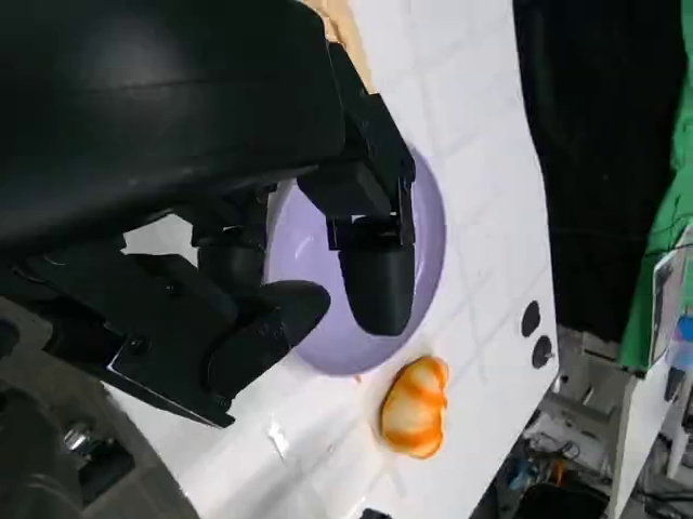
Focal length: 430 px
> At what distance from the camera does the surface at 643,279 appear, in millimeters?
About 800mm.
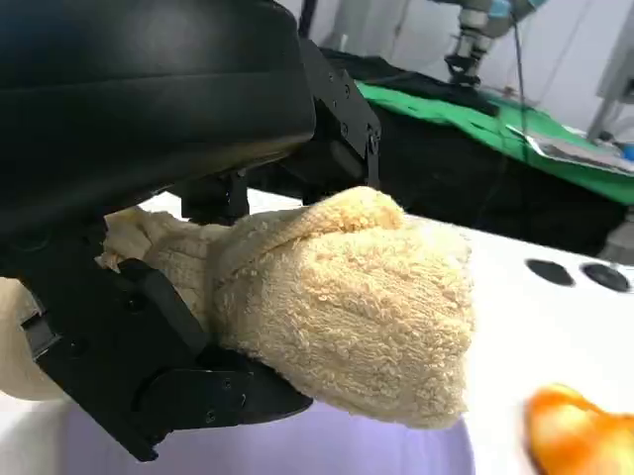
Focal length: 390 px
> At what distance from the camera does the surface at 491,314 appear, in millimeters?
About 356mm.
